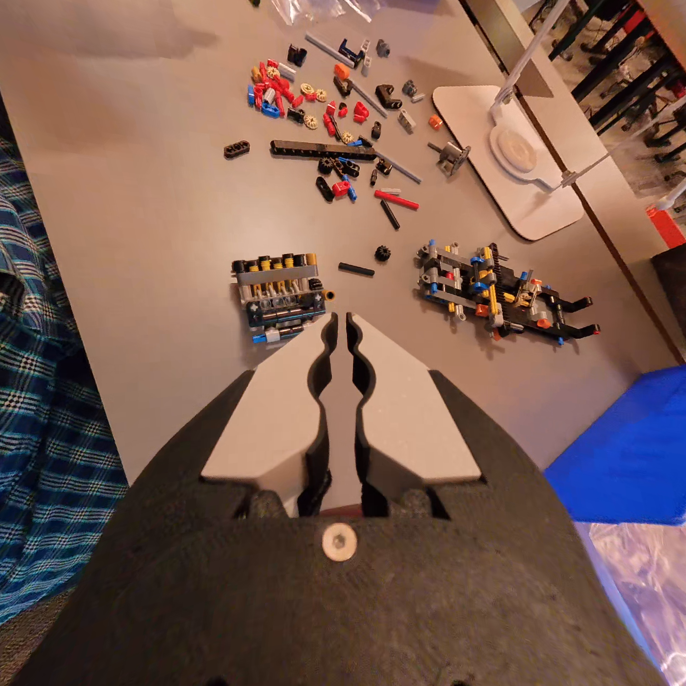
- point-to-point distance the long black beam at (322,149)–the short black axle at (356,269) (m): 0.118
- the small black gear at (382,253) depth from viewpoint (m): 0.246
- estimated depth of the blue box at (623,446) (m): 0.222
- distance from the surface at (683,263) to the small black gear at (382,253) (m): 0.474
- the long black beam at (322,149) distance from lens (m): 0.257
- farther from camera (the short black axle at (356,269) vs the surface at (180,253)): short black axle at (356,269)
- farther of the surface at (187,390) and the surface at (683,263): surface at (683,263)
